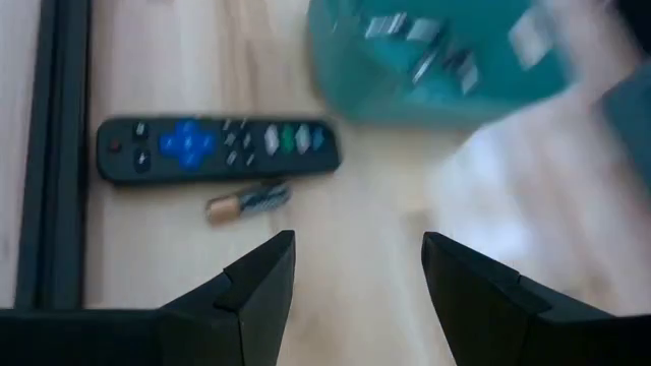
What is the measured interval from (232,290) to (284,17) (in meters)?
0.273

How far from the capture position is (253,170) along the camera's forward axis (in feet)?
0.646

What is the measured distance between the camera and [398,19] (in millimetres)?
322

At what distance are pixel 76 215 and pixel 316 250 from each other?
0.423ft

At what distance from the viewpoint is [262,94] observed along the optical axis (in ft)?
0.797

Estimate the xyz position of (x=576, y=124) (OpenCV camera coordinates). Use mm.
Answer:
(322, -81, 425)

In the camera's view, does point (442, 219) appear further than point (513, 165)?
No

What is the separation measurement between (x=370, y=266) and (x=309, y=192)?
6.6 cm

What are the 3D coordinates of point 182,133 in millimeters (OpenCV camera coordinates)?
(-82, -30, 185)

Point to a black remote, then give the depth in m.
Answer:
(217,149), 0.192 m

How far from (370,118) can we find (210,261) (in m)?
0.148

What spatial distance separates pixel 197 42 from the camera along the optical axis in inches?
9.31

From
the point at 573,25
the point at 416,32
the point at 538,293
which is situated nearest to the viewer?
the point at 538,293

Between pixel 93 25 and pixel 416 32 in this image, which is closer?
pixel 93 25

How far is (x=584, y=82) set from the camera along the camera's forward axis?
0.482 m

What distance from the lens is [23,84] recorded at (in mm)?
177

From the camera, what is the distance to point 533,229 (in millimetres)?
311

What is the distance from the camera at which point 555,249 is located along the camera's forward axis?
0.314 metres
